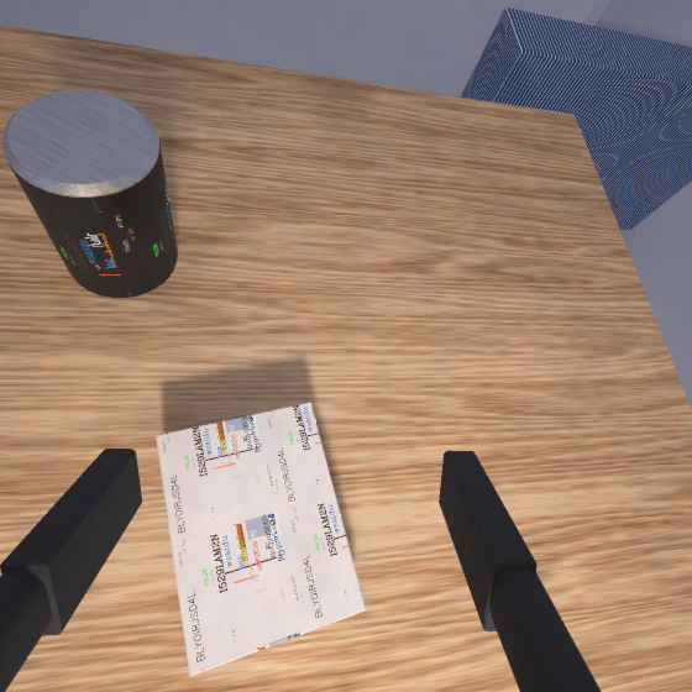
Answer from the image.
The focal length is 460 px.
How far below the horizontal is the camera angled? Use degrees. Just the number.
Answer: 62
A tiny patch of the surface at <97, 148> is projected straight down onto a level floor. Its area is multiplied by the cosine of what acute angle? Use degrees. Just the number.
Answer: 0
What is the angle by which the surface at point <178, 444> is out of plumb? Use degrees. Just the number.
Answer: 90
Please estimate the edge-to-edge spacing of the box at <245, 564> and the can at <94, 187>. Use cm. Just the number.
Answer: 10.8
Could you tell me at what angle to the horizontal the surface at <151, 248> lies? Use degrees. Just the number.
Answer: 90
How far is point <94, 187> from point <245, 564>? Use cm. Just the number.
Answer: 20.7
